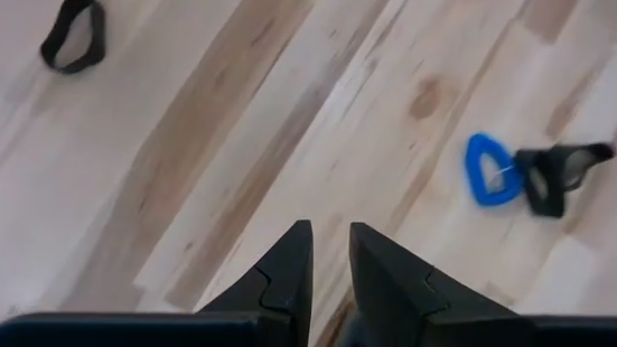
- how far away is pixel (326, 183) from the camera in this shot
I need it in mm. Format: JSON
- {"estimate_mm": 265}
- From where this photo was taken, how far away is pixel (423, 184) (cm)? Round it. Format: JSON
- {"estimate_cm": 28}
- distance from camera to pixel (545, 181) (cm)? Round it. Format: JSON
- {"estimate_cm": 28}
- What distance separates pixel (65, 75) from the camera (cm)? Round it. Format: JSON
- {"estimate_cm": 23}
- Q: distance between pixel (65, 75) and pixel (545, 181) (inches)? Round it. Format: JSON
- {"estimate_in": 14}
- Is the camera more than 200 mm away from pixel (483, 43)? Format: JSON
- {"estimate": true}
